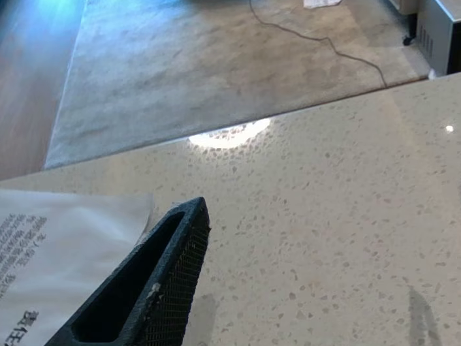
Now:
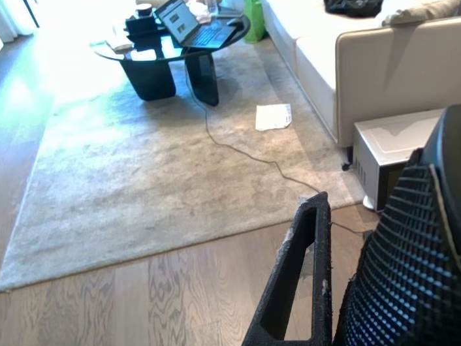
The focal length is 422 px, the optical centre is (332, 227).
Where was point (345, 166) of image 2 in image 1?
[406, 41]
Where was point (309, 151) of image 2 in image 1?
[364, 27]
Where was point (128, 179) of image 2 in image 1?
[170, 62]
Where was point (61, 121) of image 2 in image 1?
[97, 9]
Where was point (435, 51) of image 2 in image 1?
out of view
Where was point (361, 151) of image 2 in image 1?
[428, 14]
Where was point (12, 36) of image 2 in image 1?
out of view
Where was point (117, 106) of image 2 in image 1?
out of view
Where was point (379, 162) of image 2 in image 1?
[452, 19]
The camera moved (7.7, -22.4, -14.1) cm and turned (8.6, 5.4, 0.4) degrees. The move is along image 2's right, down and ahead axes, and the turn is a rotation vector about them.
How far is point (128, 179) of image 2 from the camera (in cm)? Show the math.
Match in image 1: (170, 62)
Lens distortion: small
Corrected for the turn = (170, 62) rotated by (-8.6, -5.4, -0.4) degrees = (130, 128)
Parallax in y = 128 - 179 = -51 px
Pixels from centre = 128 - 227 = -99 px
Depth = (focal length * move down - pixels from centre * move ahead) / parallax = (422 * (-22.4) - (-99) * (-14.1)) / (-51) = (-9452.8 - 1395.9) / (-51) = -10848.7 / (-51) = 212.7 cm
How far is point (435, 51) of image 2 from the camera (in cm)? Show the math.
Match in image 1: out of view, so can't triangulate
Depth by eye: about 172.3 cm
